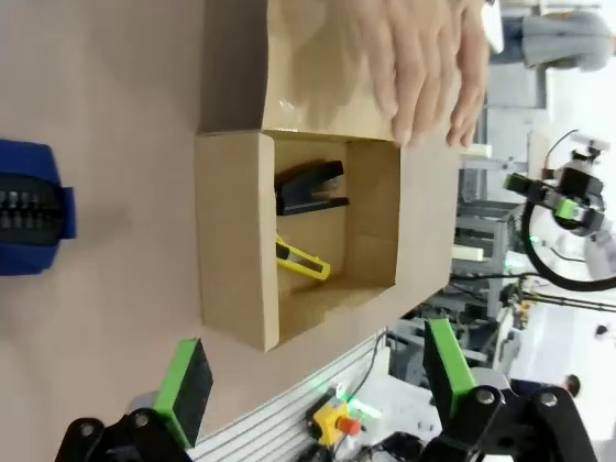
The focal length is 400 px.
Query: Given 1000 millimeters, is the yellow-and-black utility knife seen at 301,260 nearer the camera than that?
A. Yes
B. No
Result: A. Yes
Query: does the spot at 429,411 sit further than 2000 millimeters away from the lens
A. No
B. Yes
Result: A. No
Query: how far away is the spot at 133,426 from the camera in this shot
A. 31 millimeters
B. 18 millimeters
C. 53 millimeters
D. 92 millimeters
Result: D. 92 millimeters
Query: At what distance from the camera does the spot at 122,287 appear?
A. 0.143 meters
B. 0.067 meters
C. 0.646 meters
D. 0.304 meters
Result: D. 0.304 meters
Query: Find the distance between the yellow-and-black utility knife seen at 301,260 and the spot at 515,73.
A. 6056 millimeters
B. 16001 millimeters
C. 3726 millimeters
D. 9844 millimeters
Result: C. 3726 millimeters
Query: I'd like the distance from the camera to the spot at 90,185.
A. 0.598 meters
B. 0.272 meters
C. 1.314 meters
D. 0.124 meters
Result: B. 0.272 meters
